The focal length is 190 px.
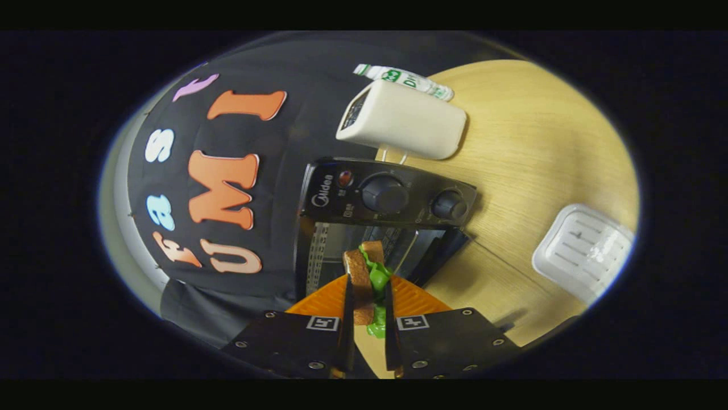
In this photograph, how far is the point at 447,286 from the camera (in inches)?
8.69

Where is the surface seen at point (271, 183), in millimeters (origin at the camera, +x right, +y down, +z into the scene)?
(-327, -110, 554)

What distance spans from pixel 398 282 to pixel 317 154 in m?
0.540

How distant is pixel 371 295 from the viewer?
0.129 m

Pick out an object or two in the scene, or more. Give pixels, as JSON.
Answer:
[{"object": "desk", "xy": [528, 142]}, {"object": "cream-coloured appliance", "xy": [404, 119]}, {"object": "wire rack", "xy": [392, 239]}, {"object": "white tray", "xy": [583, 250]}, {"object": "toaster oven", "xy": [386, 196]}, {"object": "bottle", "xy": [406, 80]}]

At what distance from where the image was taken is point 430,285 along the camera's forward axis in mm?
250

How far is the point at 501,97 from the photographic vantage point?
14.4 cm

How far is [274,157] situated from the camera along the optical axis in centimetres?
51.5

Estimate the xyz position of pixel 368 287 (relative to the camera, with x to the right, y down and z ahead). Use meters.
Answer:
(0.000, 0.065, 0.131)

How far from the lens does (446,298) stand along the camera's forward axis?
8.45 inches

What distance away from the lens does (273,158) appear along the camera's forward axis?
515 millimetres

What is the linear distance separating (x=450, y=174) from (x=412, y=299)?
0.212 metres

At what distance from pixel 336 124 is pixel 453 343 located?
623 mm

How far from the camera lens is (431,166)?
0.961ft
